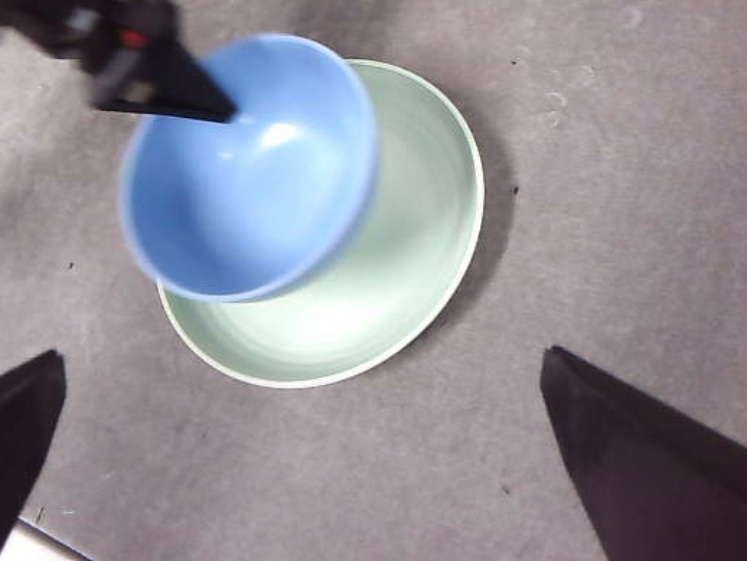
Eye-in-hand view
required lateral move for the blue bowl @ [235, 208]:
left
the green plate @ [322, 333] left or right of hand:
right
approach-axis distance from the jaw tips to the green plate @ [322, 333]:
20.2cm
